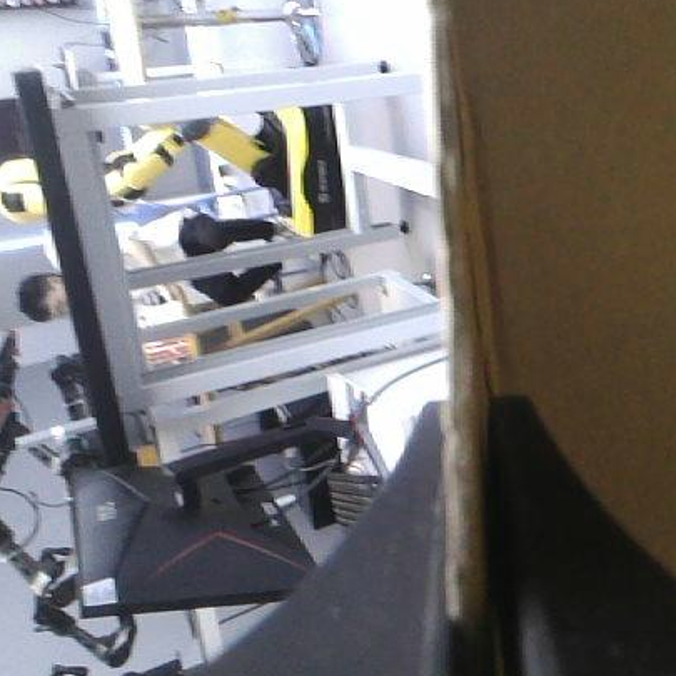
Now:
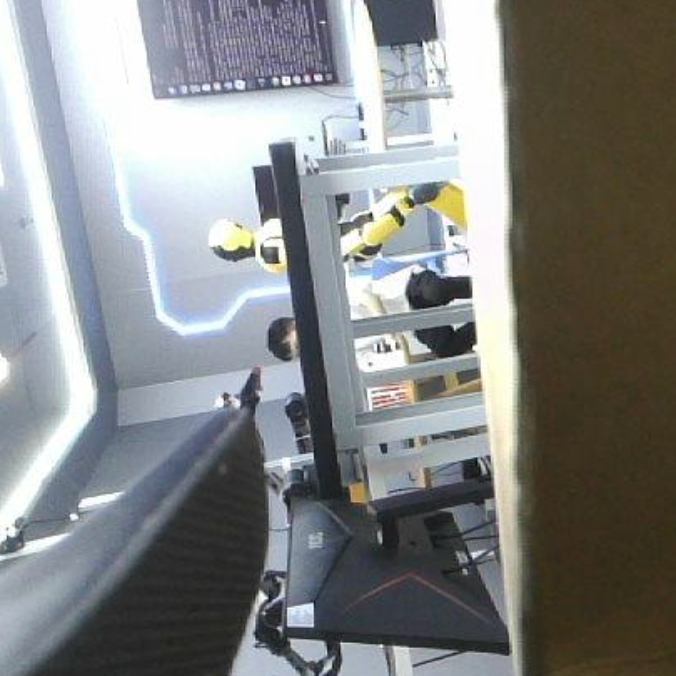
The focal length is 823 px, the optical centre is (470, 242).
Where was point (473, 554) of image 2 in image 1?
[280, 504]
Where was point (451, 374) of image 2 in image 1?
[235, 324]
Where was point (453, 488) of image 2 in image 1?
[253, 440]
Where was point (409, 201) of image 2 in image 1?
[177, 138]
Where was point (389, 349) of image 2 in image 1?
[164, 301]
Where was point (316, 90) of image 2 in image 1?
[50, 13]
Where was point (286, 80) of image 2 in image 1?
[12, 1]
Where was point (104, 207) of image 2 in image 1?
out of view
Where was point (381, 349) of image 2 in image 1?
[155, 302]
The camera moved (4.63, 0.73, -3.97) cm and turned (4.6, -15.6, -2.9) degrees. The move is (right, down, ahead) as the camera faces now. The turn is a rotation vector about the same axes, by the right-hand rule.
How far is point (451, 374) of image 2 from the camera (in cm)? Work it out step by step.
Same point in image 1: (235, 324)
Lens distortion: small
Corrected for the turn = (235, 324) rotated by (-4.6, 15.6, 2.9) degrees = (459, 381)
Shift in x = 459 − 451 = 8 px, too small to triangulate
Depth ≈ 385.3 cm
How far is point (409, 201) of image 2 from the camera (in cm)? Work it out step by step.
Same point in image 1: (177, 138)
Lens distortion: small
Corrected for the turn = (177, 138) rotated by (-4.6, 15.6, 2.9) degrees = (417, 201)
Shift in x = 417 − 409 = 8 px, too small to triangulate
Depth ≈ 386.7 cm
